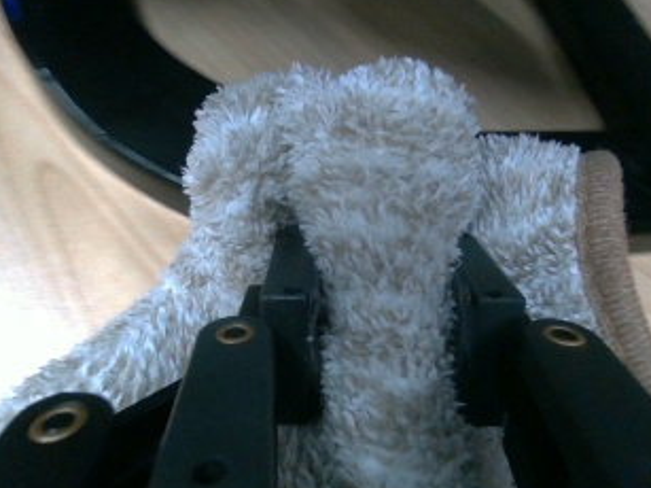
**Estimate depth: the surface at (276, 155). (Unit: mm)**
96 mm

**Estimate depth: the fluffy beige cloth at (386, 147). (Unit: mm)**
92 mm

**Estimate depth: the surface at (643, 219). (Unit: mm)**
133 mm

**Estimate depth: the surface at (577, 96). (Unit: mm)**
173 mm

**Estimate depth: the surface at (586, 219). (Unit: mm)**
102 mm

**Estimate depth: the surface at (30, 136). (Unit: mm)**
138 mm

